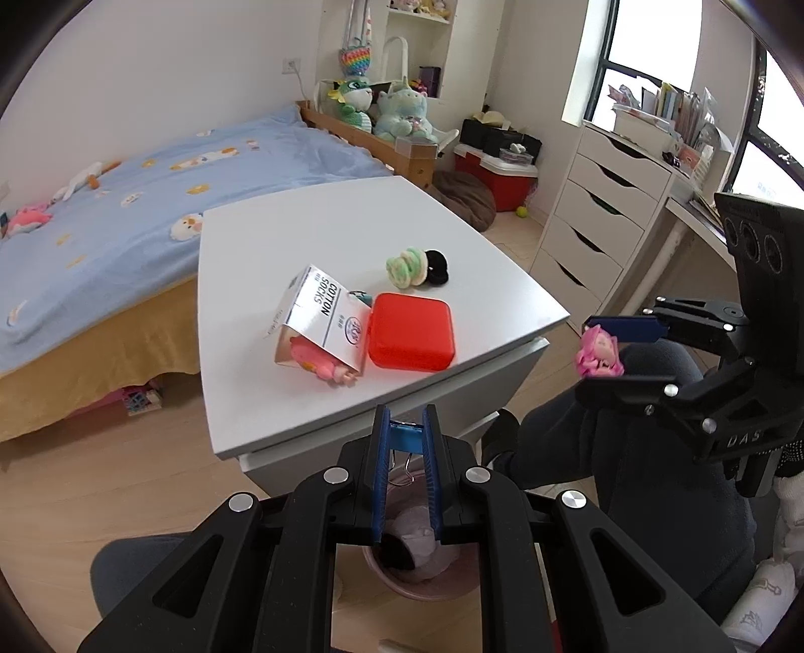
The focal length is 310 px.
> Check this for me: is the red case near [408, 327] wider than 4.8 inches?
no
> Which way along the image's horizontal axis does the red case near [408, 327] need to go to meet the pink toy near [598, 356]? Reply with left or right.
right
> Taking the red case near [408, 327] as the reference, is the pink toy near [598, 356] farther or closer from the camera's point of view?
closer
